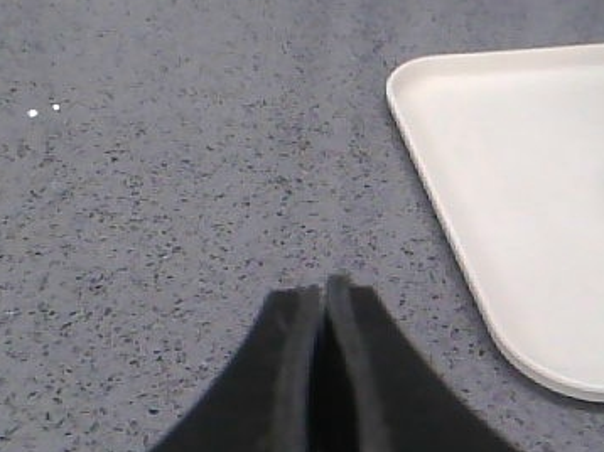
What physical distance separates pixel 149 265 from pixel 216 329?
0.044 metres

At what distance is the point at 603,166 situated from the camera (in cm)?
38.1

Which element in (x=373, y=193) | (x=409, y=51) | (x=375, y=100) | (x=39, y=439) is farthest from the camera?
(x=409, y=51)

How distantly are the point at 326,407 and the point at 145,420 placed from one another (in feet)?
0.592

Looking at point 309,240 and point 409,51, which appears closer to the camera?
point 309,240

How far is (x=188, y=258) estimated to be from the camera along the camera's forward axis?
0.331 metres

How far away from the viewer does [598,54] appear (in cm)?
44.4

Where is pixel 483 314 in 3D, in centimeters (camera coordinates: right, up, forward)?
(6.4, -3.1, 29.6)

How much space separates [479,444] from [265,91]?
1.191 ft

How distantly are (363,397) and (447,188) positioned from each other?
286 mm

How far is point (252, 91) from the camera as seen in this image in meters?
0.427

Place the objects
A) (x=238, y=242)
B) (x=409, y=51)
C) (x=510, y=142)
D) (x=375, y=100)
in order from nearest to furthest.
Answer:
(x=238, y=242) → (x=510, y=142) → (x=375, y=100) → (x=409, y=51)

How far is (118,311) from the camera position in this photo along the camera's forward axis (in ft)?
1.018

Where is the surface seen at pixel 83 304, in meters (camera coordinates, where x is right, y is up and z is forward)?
(-0.081, -0.029, 0.313)

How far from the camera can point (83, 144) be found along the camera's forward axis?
0.388m

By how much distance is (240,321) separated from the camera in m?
0.308

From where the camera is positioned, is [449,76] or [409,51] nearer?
[449,76]

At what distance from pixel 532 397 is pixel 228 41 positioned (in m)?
0.271

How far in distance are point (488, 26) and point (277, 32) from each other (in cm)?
12.7

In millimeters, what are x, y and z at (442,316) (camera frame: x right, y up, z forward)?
(52, -33, 311)

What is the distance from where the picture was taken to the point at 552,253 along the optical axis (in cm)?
33.6

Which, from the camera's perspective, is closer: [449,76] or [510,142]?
[510,142]

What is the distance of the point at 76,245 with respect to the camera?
337mm
